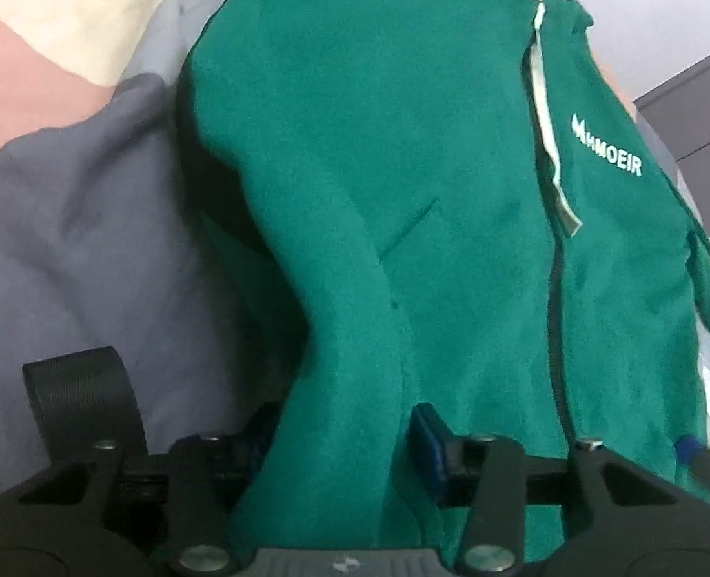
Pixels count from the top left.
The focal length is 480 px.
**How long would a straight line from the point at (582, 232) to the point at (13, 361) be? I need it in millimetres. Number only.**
423

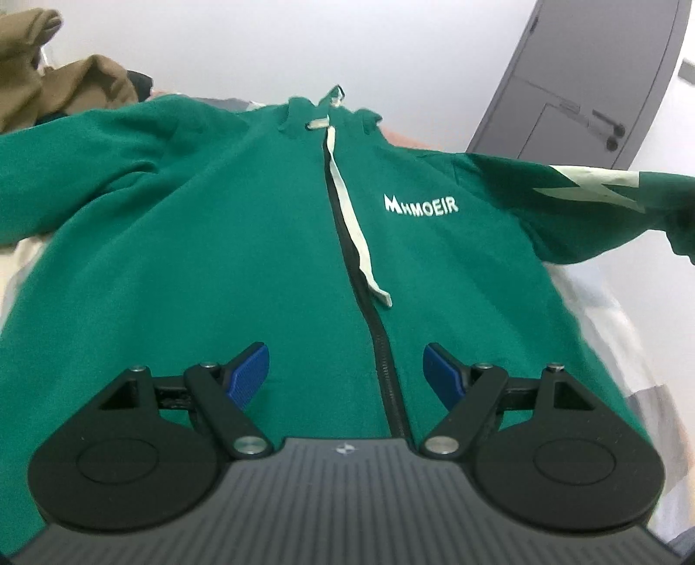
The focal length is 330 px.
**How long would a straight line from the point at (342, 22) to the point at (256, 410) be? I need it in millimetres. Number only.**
1546

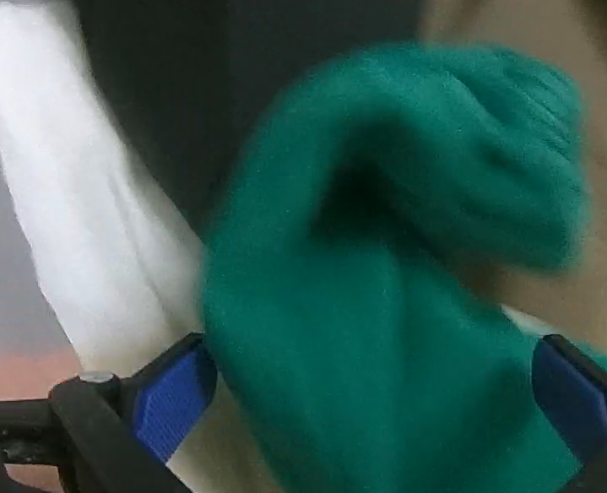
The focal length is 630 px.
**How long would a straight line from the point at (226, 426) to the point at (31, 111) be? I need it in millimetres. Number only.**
140

